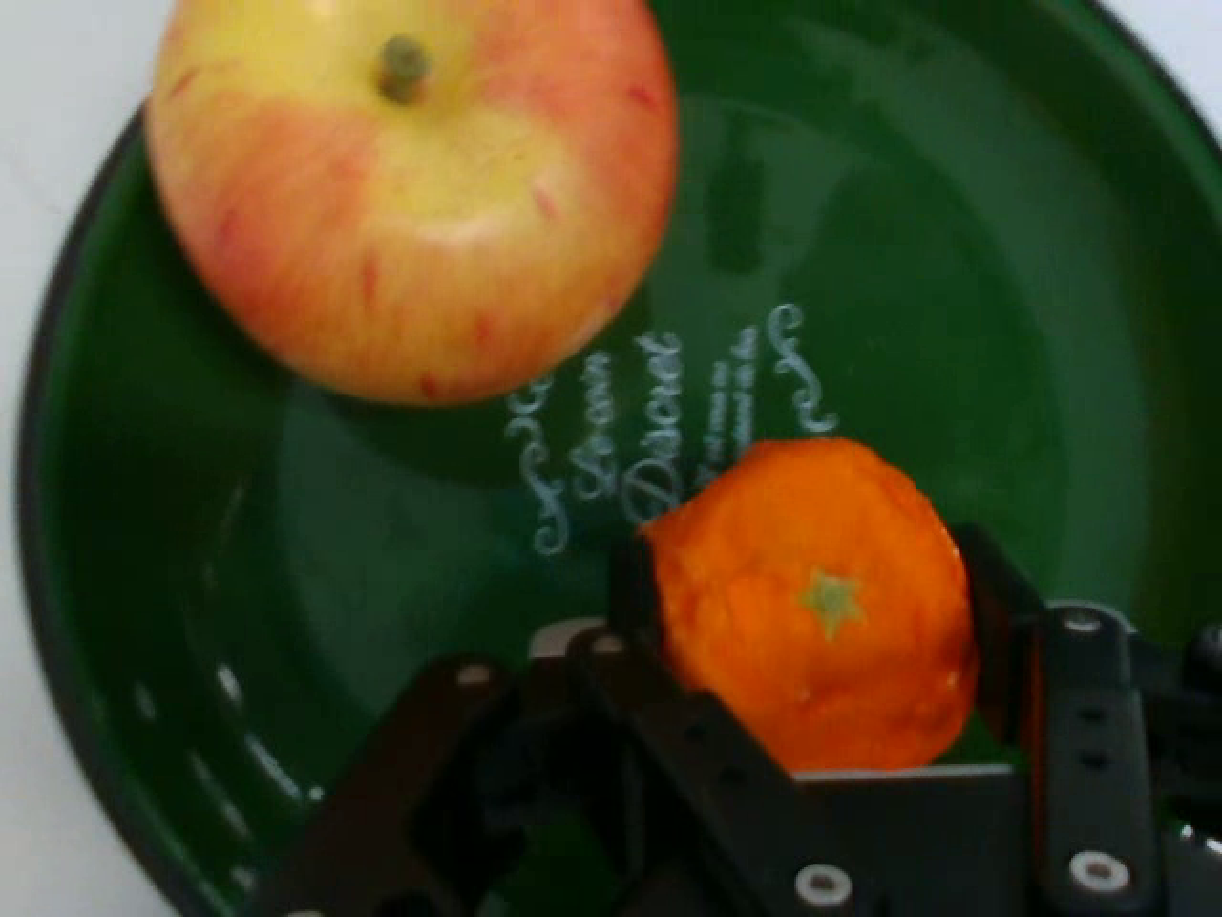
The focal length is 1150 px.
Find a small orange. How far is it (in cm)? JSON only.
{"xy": [812, 577], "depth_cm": 16.7}
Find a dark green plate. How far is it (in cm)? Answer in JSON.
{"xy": [944, 253], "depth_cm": 22.1}
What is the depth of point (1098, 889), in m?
0.09
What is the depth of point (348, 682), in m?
0.21
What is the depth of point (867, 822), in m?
0.11
